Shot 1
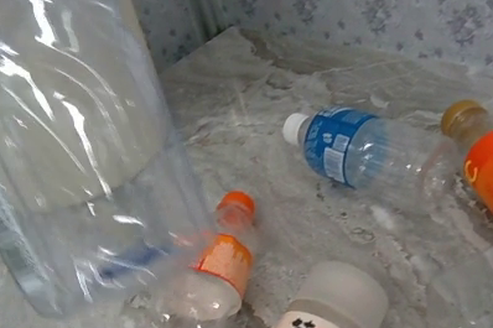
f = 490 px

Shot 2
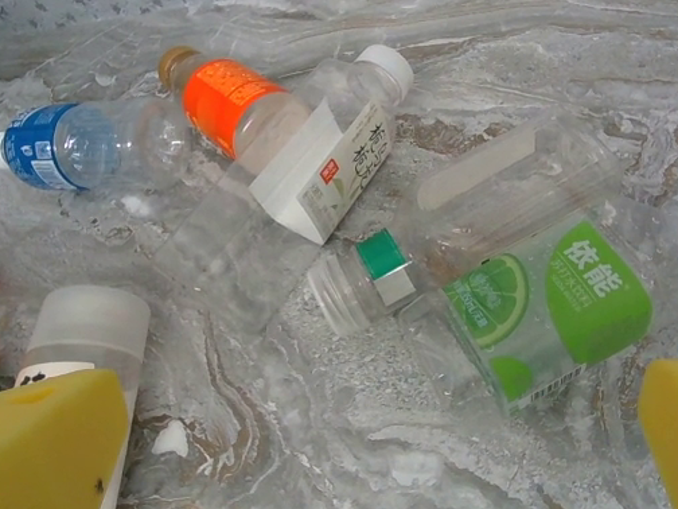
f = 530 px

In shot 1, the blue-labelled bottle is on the right.
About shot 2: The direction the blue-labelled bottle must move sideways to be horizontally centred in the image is right.
